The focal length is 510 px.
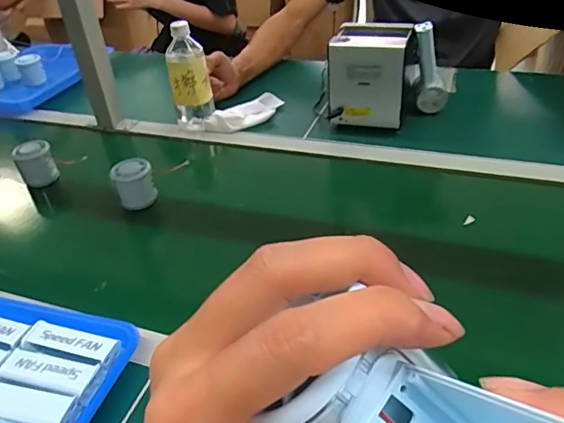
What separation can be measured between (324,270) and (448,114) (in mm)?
892

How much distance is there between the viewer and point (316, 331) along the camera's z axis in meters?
0.13

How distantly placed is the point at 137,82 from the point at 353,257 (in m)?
1.34

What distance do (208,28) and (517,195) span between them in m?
1.00

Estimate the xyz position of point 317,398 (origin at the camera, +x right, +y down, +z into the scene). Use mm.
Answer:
(9, 49, 133)

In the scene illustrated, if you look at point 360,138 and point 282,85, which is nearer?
point 360,138

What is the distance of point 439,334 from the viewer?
13.3 centimetres

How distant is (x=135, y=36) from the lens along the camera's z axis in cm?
204.9

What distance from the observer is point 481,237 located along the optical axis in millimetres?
1323

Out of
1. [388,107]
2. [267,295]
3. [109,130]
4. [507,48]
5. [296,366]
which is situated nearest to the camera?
[296,366]

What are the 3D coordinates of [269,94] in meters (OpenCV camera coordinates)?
(-0.025, -0.228, 1.002)

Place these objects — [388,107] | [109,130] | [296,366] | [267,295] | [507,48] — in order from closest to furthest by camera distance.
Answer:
[296,366] → [267,295] → [388,107] → [109,130] → [507,48]

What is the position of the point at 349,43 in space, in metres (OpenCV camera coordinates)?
(0.107, -0.267, 0.817)

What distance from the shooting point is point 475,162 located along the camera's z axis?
81.6 cm

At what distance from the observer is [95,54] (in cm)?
88.6

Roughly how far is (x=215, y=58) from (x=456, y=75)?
0.48 m

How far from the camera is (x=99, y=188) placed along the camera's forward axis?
0.97 meters

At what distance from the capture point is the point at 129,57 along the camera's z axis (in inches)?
56.12

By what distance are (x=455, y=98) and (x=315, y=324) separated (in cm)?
95.0

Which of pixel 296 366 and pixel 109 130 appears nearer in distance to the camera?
pixel 296 366

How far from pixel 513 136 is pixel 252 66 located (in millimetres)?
535

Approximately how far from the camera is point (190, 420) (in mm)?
133

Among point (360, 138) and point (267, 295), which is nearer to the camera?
point (267, 295)
